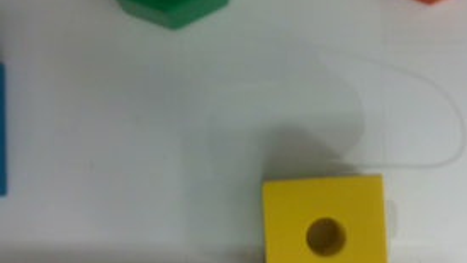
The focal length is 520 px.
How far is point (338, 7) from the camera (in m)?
0.24
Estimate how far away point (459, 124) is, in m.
0.25
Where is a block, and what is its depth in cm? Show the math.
Pixel: (323, 223)
Endpoints: (266, 241), (385, 233)
Apparent size = sqrt((385 - 266)^2 + (241 - 233)^2) = 119 px
True size ≈ 4.9 cm
Depth = focal length * true size / apparent size = 520 * 4.9 / 119 = 21.4 cm
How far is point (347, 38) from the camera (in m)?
0.24
